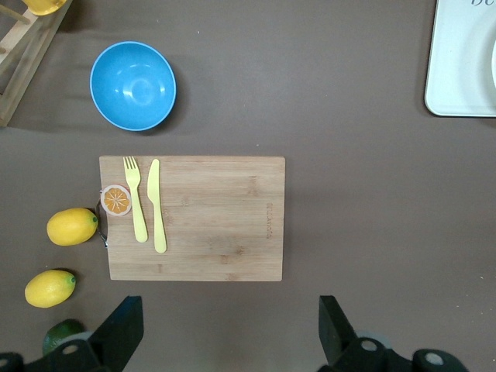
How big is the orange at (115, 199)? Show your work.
True size ≈ 5.7 cm
Edge pixels: (115, 184), (115, 215)
Size in the image = 215 - 184 = 31 px
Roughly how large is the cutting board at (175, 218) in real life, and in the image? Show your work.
True size ≈ 32.3 cm
Edge pixels: (107, 218), (283, 219)
Size in the image = sqrt((283 - 107)^2 + (219 - 218)^2) = 176 px
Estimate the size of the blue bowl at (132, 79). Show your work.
True size ≈ 13.6 cm
Edge pixels: (132, 41), (132, 130)
Size in the image = 130 - 41 = 89 px
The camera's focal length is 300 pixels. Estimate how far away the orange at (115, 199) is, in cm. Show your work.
Depth = focal length * true size / size in the image = 300 * 5.7 / 31 = 55.2 cm
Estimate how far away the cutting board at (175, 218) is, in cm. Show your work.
Depth = focal length * true size / size in the image = 300 * 32.3 / 176 = 55.1 cm
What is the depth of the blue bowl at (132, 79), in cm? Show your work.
Depth = focal length * true size / size in the image = 300 * 13.6 / 89 = 45.8 cm
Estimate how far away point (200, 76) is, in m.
0.515
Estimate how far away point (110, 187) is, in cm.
53.6
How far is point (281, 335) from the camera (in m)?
0.604
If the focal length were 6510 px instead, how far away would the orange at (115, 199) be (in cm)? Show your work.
Depth = focal length * true size / size in the image = 6510 * 5.7 / 31 = 1197.0 cm
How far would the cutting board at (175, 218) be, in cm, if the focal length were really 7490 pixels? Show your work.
Depth = focal length * true size / size in the image = 7490 * 32.3 / 176 = 1374.6 cm
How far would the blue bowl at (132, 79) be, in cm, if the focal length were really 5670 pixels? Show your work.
Depth = focal length * true size / size in the image = 5670 * 13.6 / 89 = 866.4 cm
